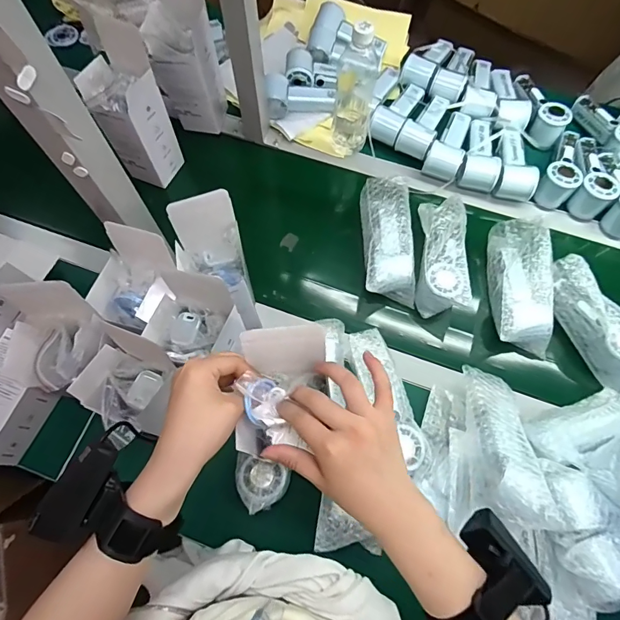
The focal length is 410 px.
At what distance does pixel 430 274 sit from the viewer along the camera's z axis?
614 mm

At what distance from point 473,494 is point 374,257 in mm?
346

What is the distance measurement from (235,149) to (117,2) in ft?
1.28

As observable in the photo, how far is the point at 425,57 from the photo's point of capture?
31.79 inches

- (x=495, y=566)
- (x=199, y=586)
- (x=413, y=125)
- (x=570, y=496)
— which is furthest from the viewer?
(x=413, y=125)

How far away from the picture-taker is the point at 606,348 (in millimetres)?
574

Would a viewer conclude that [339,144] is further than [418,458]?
Yes

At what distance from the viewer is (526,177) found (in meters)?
0.68

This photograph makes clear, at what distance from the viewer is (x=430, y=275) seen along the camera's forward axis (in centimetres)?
61.3

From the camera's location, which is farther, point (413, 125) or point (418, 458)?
point (413, 125)

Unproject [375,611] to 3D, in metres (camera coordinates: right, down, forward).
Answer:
(0.064, 0.297, 0.400)

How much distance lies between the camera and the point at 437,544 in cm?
30.1

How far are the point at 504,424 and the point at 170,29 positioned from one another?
0.74 m

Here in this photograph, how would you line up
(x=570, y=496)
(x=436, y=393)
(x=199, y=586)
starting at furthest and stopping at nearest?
(x=436, y=393)
(x=570, y=496)
(x=199, y=586)

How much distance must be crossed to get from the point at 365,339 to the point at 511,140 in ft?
1.57

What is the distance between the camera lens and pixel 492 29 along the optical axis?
1.19m

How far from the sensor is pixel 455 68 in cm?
79.8

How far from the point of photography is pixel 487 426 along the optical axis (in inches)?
19.74

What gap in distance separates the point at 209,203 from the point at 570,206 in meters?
0.62

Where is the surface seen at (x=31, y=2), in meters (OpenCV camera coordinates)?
(-0.681, -0.751, 0.993)

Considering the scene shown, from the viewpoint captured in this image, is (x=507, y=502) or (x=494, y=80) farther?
(x=494, y=80)

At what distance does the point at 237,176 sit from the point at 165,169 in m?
0.20

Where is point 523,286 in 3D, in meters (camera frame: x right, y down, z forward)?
(0.324, -0.036, 0.616)
